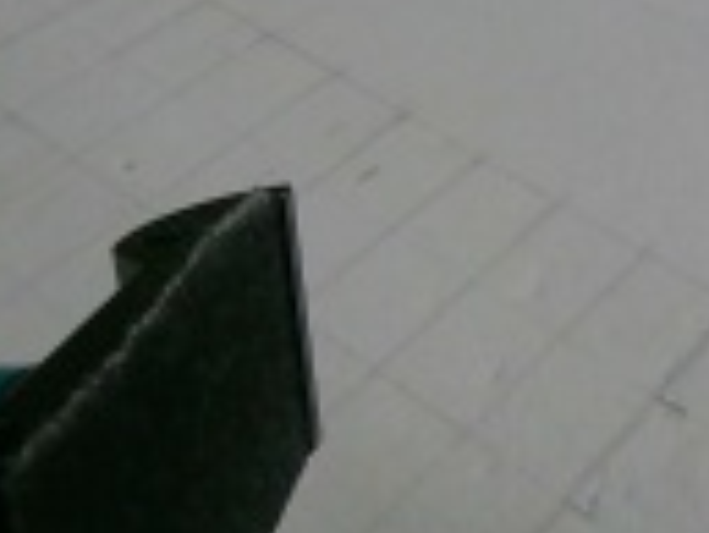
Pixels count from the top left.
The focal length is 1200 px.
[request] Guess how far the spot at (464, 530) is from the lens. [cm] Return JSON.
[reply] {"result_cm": 17.9}
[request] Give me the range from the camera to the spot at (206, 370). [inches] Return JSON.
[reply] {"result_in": 3.4}
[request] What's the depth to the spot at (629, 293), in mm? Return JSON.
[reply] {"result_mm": 202}
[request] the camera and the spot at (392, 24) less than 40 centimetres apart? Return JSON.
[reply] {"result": true}
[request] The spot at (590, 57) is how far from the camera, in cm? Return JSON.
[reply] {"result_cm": 24.5}
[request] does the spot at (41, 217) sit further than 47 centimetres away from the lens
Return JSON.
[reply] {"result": false}
